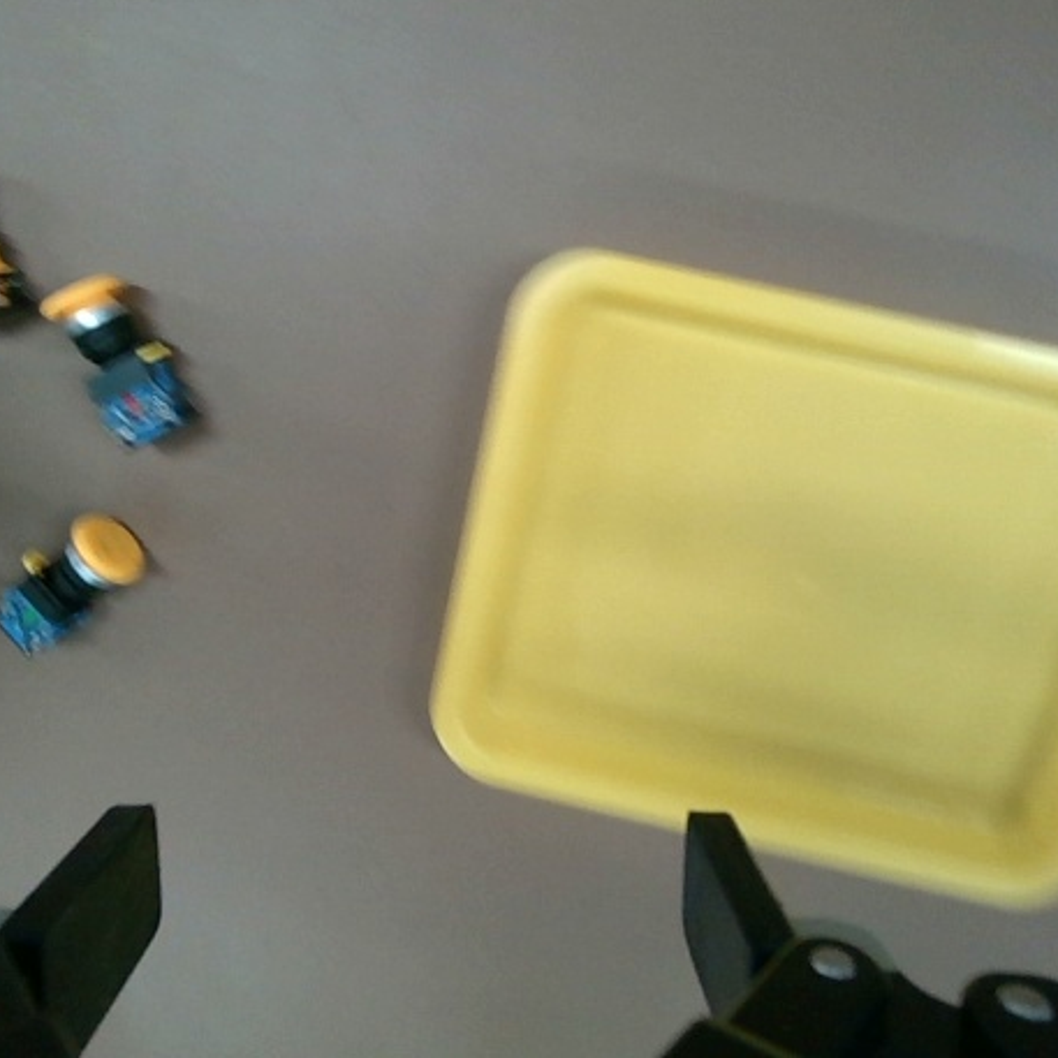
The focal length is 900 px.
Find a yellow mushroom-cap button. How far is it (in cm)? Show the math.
Location: (103, 542)
Edges: (78, 518), (137, 577)
Size in the image = sqrt((137 - 78)^2 + (577 - 518)^2) = 83 px
Actual size: about 4.2 cm
Depth = focal length * actual size / size in the image = 900 * 4.2 / 83 = 45.5 cm
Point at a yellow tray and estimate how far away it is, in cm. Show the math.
Location: (848, 577)
Edges: (778, 848), (892, 316)
Size in the image = sqrt((892 - 778)^2 + (848 - 316)^2) = 544 px
Actual size: about 26.5 cm
Depth = focal length * actual size / size in the image = 900 * 26.5 / 544 = 43.8 cm
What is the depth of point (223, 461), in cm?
46.2
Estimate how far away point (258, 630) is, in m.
0.48
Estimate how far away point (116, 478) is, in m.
0.47
